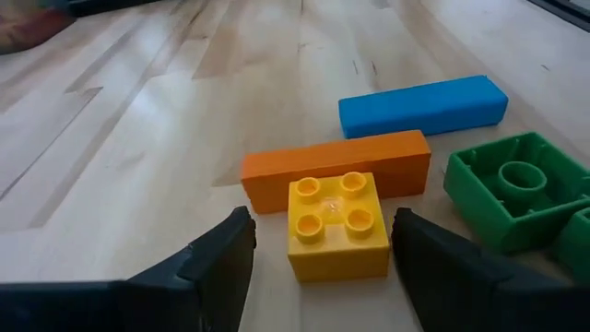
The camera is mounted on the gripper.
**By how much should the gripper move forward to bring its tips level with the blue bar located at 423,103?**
0.048 m

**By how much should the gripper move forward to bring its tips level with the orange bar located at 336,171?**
0.010 m

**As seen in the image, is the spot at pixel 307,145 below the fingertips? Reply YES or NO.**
NO

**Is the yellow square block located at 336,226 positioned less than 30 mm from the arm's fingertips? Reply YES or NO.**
YES

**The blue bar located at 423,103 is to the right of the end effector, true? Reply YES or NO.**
YES

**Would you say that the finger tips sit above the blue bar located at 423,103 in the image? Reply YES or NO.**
NO

